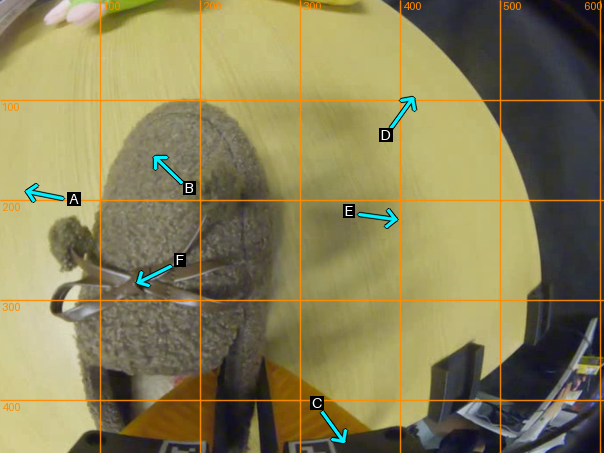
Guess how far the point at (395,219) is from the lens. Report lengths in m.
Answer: 0.203
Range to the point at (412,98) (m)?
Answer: 0.240
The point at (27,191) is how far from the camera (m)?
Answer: 0.135
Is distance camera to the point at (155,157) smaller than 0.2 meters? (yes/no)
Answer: Yes.
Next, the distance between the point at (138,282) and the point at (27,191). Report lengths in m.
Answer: 0.165
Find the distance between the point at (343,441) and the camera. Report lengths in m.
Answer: 0.058
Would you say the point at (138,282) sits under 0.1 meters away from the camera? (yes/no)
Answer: Yes.
